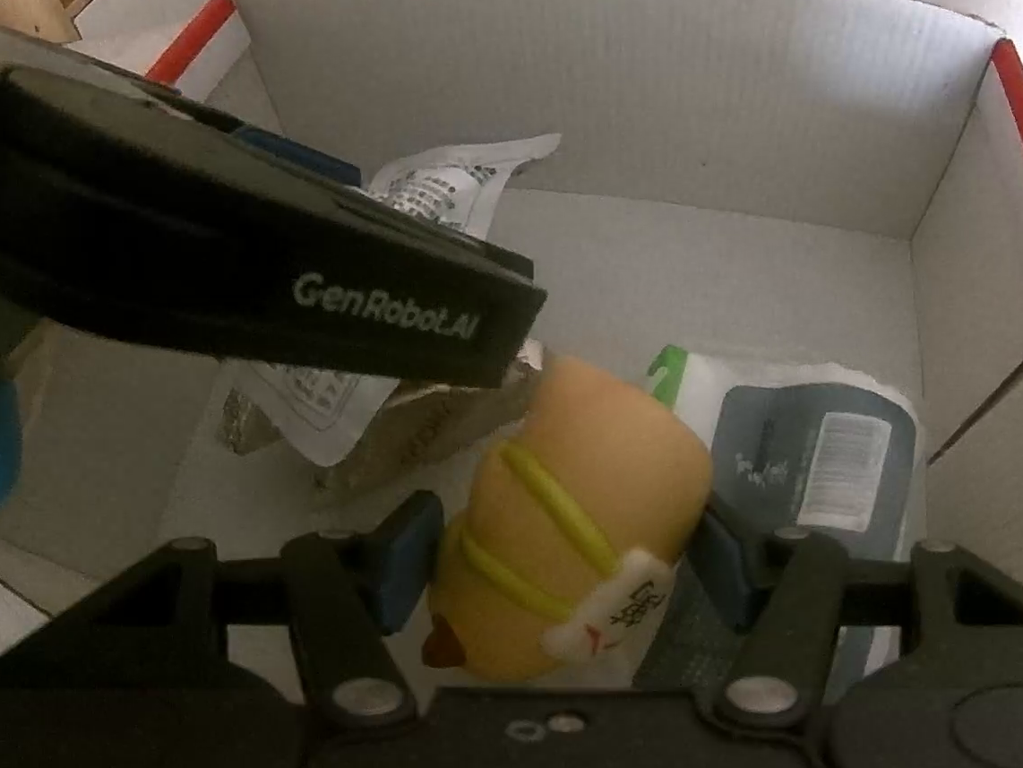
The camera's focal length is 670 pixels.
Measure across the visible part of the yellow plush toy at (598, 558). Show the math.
True span ≈ 3.9 cm
Edges: (470, 495), (668, 593)
Apparent span = √((668 − 470)² + (593 − 495)²) = 221 px
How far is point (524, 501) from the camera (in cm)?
11.0
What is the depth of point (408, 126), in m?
0.25
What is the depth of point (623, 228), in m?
0.26
